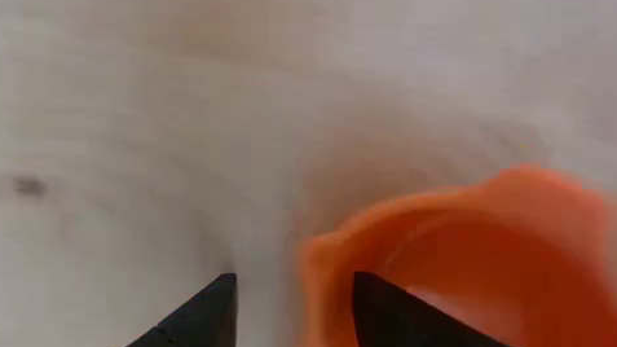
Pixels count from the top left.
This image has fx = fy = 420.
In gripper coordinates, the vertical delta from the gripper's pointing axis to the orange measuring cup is 7 mm up.
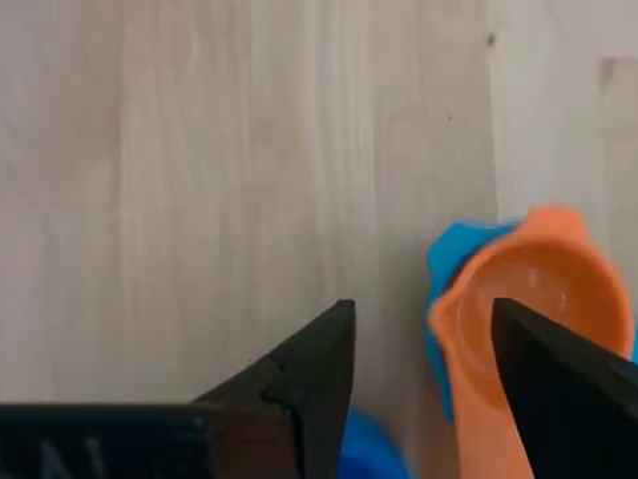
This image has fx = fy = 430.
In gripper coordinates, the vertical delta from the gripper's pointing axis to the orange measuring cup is 2 mm up.
